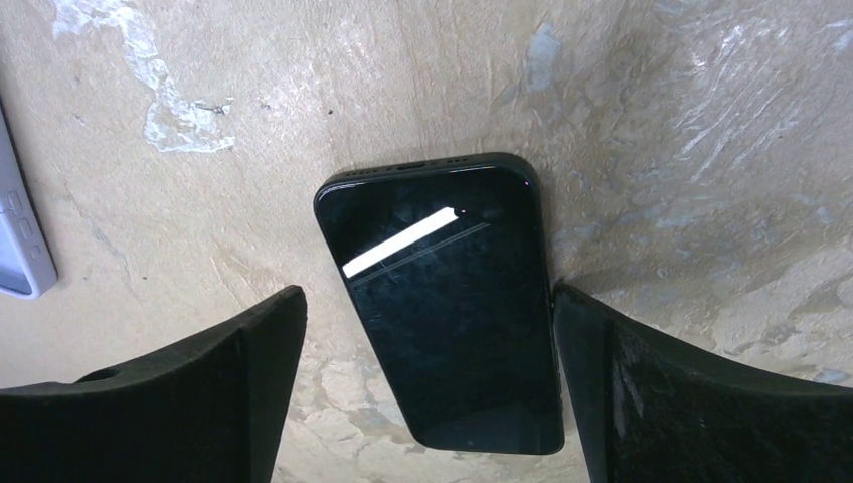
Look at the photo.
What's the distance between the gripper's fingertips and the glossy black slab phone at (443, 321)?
14 millimetres

